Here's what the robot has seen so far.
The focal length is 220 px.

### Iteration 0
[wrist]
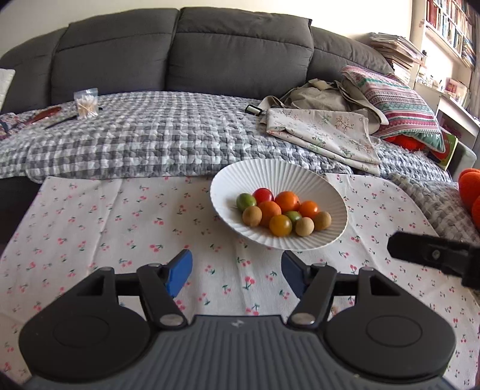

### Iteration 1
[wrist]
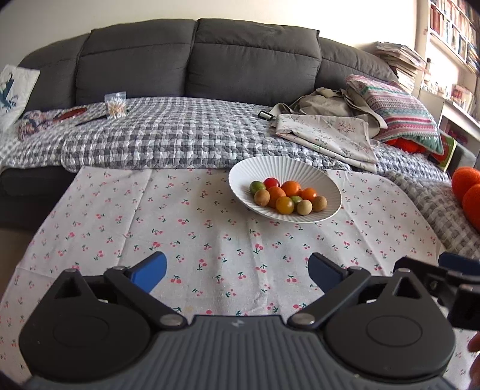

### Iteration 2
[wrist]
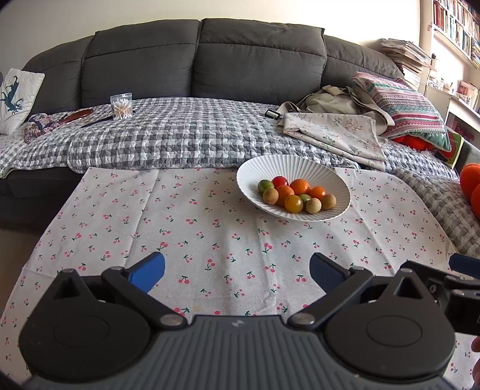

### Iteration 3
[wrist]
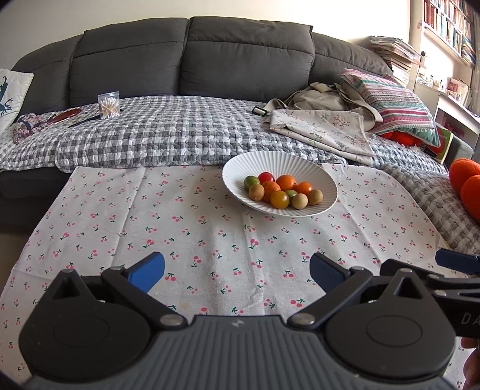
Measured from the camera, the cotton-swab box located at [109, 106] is 55.3 centimetres away.
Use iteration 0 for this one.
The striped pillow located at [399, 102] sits 54.9 centimetres from the camera.
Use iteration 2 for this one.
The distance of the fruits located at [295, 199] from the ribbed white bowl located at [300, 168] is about 14.2 centimetres.
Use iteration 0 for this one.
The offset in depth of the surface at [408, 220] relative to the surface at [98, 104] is -25.8 centimetres.
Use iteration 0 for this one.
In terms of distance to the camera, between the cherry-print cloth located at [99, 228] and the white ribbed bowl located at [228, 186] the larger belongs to the white ribbed bowl.
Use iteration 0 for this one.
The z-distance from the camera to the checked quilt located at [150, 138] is 40.4 centimetres.
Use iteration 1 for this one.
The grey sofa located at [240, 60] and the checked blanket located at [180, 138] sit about 58.6 centimetres from each other.
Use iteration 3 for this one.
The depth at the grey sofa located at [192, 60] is 82.5 centimetres.
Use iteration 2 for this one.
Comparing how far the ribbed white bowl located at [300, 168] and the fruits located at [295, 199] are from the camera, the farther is the ribbed white bowl.
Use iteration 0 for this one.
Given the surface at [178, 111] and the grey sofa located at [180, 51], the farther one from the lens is the grey sofa located at [180, 51].
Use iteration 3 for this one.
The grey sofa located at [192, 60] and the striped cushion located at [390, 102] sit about 82.1 centimetres from each other.
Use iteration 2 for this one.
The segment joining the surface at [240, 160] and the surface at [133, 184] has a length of 23.7 centimetres.
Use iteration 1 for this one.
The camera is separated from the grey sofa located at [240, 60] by 82.4 centimetres.
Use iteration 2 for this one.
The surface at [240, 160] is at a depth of 48.7 centimetres.
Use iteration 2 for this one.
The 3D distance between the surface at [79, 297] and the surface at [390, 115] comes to 86.2 centimetres.
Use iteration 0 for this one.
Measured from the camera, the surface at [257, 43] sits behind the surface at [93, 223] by 43.9 centimetres.
